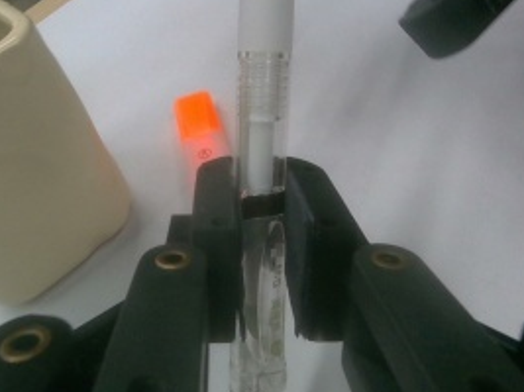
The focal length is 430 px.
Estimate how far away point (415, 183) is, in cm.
19.6
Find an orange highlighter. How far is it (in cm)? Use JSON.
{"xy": [203, 136], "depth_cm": 23.1}
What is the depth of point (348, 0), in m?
0.320
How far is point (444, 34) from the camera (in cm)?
12.8
